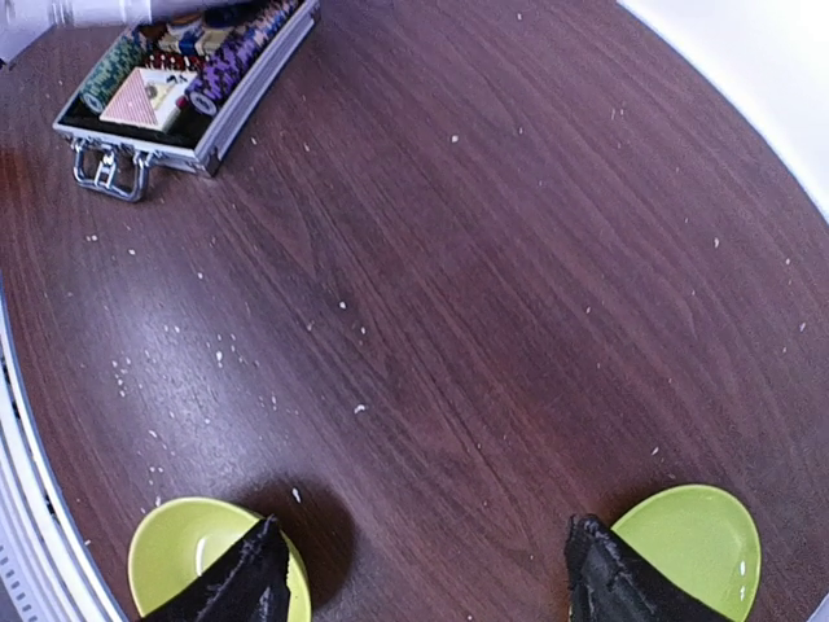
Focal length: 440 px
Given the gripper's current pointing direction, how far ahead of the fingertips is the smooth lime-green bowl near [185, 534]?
roughly 0.082 m
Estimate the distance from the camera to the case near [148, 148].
roughly 0.282 m
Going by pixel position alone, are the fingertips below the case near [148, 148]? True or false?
true
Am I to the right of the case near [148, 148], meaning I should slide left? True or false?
true
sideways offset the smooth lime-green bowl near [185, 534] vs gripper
0.147 m to the left
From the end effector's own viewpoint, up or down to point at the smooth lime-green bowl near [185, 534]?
down
